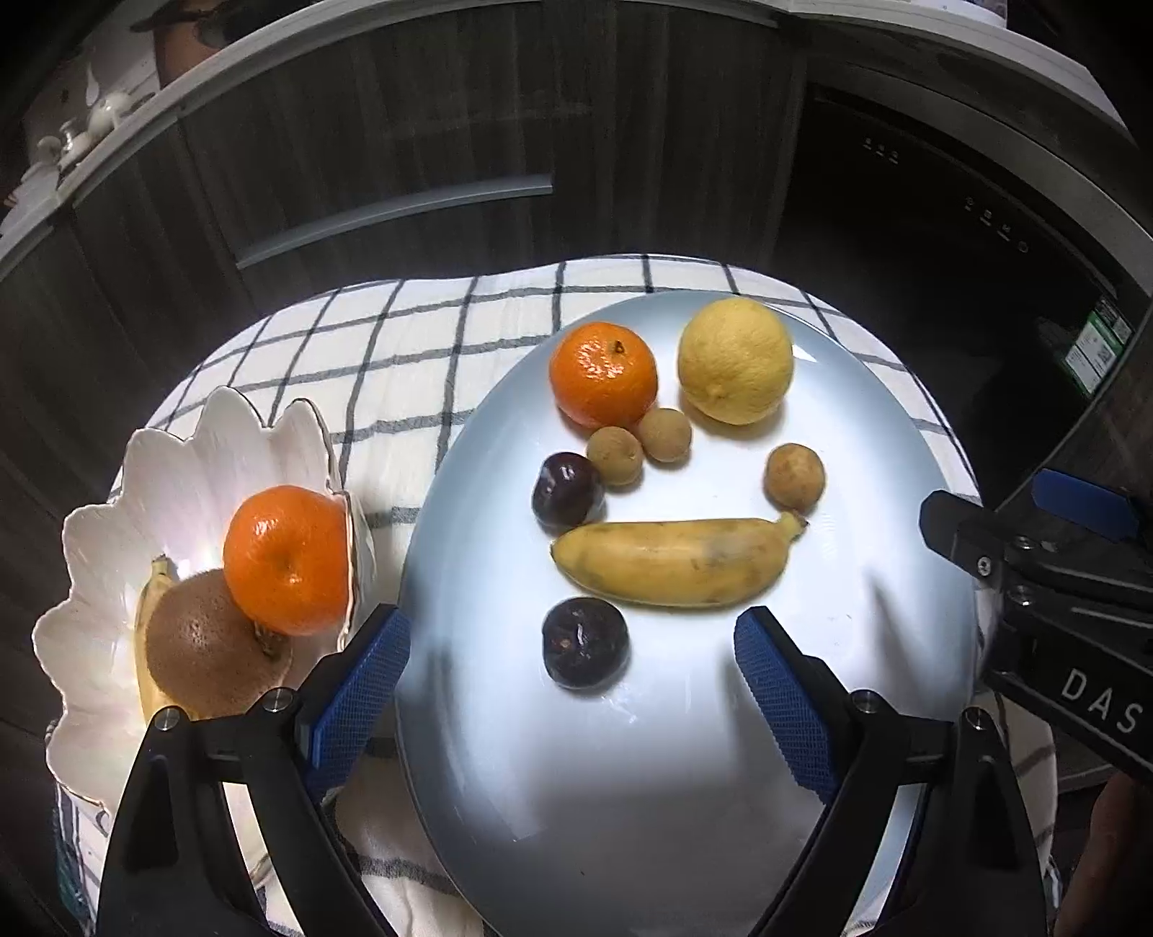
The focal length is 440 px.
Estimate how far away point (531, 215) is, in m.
0.629
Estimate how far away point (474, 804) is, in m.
0.108
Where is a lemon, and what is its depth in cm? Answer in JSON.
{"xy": [735, 360], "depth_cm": 16.3}
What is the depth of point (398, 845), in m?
0.107
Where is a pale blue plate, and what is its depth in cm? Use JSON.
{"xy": [721, 792], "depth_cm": 11.7}
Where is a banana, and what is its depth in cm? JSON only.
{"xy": [674, 561], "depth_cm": 13.9}
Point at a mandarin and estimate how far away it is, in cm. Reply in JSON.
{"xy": [604, 373], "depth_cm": 17.1}
